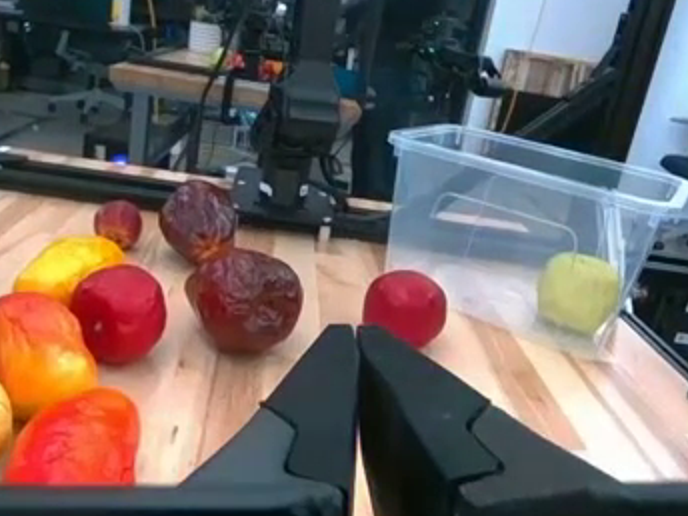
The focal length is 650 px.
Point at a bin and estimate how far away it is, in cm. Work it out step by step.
Pixel: (509, 203)
Edge pixels: (395, 209), (641, 267)
Span in pixels = sqrt((641 - 395)^2 + (267 - 209)^2) = 253 px
Actual span ≈ 21.3 cm
Distance = focal length * actual span / span in pixels = 650 * 21.3 / 253 = 54.7 cm
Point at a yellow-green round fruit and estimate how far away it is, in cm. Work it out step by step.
Pixel: (581, 285)
Edge pixels: (538, 279), (616, 305)
Span in pixels = sqrt((616 - 538)^2 + (305 - 279)^2) = 82 px
Actual span ≈ 6.5 cm
Distance = focal length * actual span / span in pixels = 650 * 6.5 / 82 = 51.5 cm
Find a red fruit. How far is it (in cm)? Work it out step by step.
Pixel: (119, 297)
Edge pixels: (103, 268), (141, 356)
Span in pixels = sqrt((141 - 103)^2 + (356 - 268)^2) = 96 px
Actual span ≈ 6.5 cm
Distance = focal length * actual span / span in pixels = 650 * 6.5 / 96 = 44.0 cm
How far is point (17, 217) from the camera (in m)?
0.678
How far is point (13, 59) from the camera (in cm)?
470.0
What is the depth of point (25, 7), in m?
4.332
